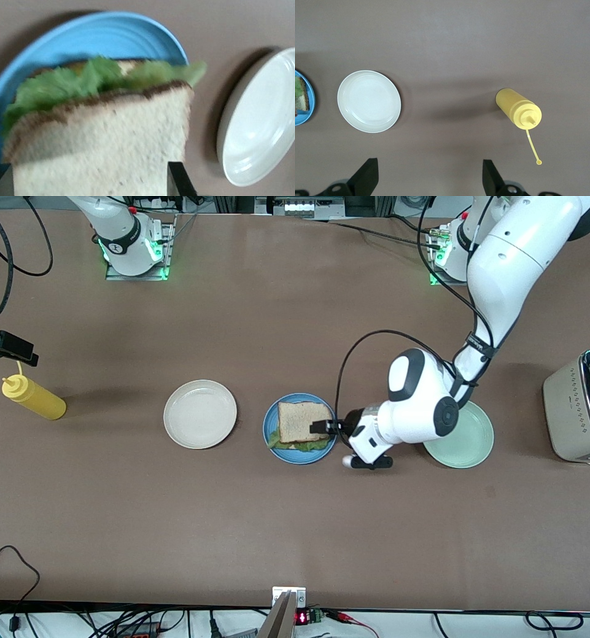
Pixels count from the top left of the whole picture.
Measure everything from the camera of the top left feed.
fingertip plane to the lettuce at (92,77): 61 millimeters
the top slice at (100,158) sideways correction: right by 4 millimeters
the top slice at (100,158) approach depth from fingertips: 25 millimeters
